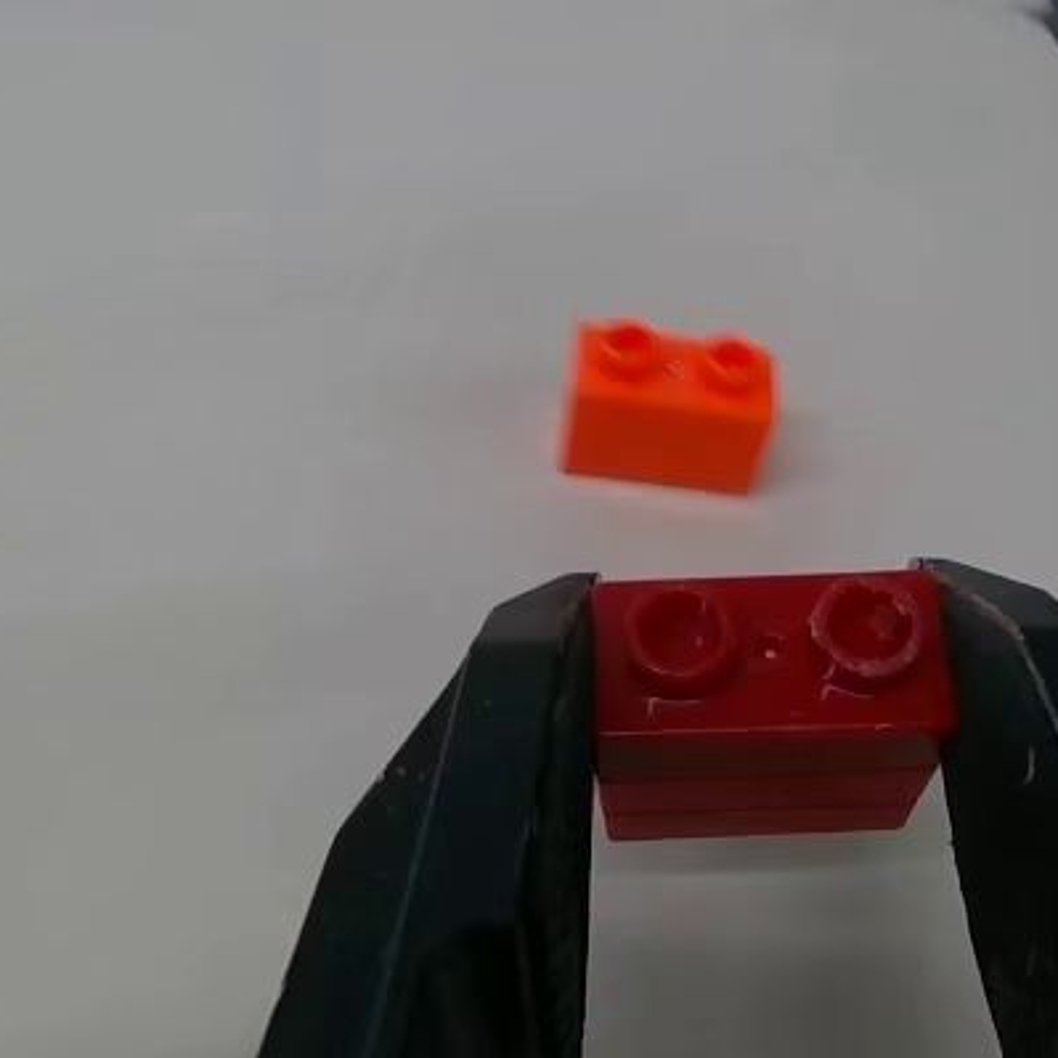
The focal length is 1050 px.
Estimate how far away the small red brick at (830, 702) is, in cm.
8.8
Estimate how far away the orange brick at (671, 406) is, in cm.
16.1
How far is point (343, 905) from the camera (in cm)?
6.1
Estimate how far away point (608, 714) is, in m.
0.086
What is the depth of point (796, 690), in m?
0.087
